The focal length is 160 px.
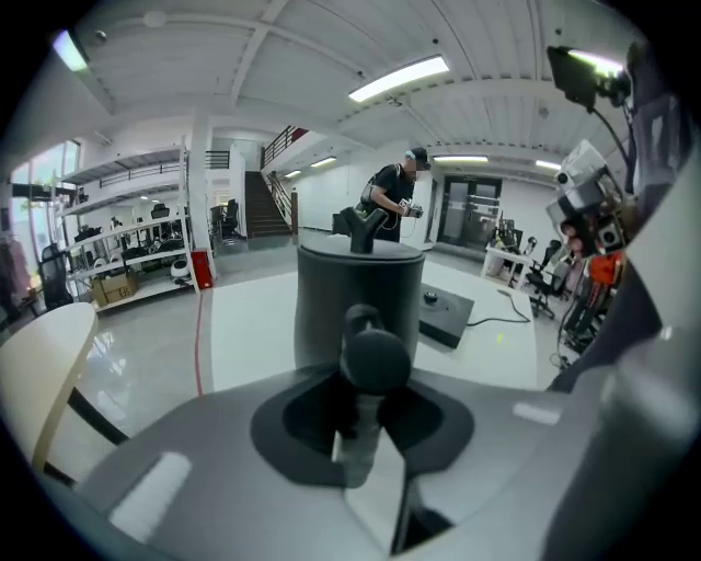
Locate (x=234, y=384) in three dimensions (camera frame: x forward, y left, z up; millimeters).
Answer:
(157, 146, -130)

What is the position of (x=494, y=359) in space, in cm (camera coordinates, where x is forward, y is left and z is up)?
(20.5, -22.9, -13.2)

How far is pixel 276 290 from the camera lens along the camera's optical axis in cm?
38.8

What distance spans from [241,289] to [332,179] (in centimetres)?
519.3

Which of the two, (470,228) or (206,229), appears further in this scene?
(470,228)

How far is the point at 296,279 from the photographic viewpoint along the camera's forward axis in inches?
17.92

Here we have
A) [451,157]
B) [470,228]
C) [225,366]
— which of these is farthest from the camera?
[470,228]

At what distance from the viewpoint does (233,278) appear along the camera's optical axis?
2.194 m

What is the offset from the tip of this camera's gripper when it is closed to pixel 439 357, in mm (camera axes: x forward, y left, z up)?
(109, -121, -66)

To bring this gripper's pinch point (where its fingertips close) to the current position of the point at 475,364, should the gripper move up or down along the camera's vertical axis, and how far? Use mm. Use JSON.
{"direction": "down", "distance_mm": 77}

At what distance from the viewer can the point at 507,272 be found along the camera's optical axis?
232.5 centimetres

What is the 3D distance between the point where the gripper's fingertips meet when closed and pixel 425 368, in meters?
0.148

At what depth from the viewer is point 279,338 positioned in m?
0.246

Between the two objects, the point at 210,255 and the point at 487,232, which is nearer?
the point at 210,255

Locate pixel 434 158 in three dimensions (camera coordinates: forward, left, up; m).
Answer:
(2.984, -1.788, 2.695)

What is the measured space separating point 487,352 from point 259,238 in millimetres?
4799

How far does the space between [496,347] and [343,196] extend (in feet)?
16.270

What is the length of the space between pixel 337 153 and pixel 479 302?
5.364m

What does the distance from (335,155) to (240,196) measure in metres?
2.934

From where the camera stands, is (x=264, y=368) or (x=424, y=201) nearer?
(x=264, y=368)

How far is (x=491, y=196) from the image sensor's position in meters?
3.719

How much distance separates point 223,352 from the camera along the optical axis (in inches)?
7.82

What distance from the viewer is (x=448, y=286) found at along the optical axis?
19.22 inches

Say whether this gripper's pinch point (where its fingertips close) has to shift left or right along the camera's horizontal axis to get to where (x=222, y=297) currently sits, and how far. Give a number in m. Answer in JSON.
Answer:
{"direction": "left", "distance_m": 0.320}

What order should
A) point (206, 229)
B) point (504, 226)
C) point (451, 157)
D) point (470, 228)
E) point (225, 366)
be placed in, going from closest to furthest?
point (225, 366) < point (504, 226) < point (206, 229) < point (451, 157) < point (470, 228)

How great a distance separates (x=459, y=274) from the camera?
608 mm

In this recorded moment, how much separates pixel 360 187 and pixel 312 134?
181.1 cm
